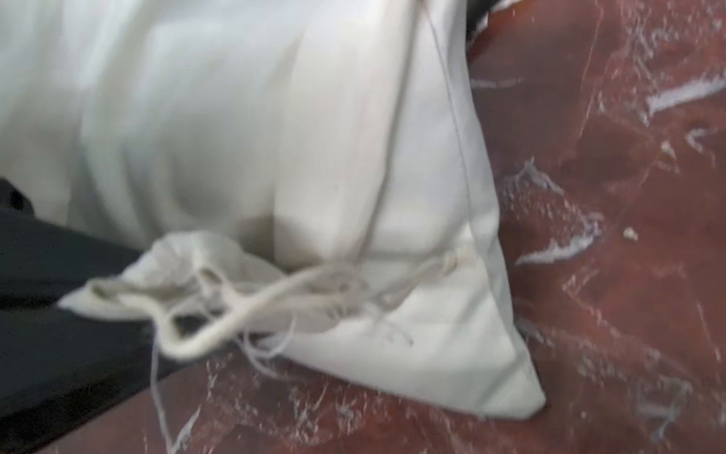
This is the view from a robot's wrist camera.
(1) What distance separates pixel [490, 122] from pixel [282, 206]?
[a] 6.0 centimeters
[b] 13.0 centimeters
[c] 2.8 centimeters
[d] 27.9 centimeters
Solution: b
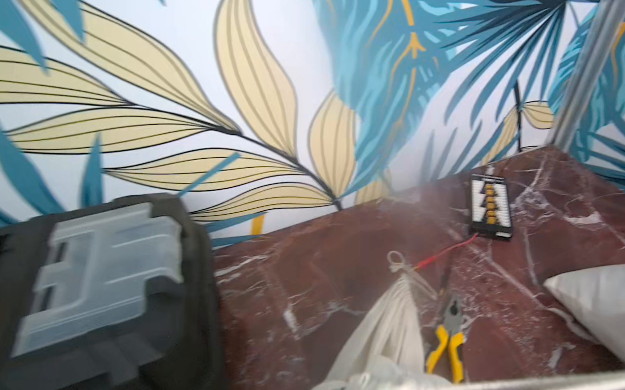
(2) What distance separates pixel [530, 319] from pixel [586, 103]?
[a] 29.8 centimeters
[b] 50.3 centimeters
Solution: b
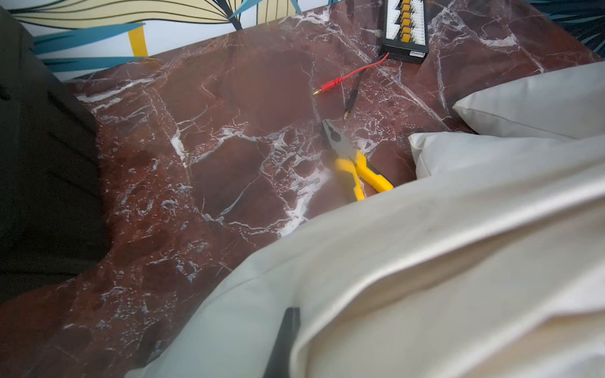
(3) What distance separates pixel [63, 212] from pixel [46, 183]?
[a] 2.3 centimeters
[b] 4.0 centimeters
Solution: a
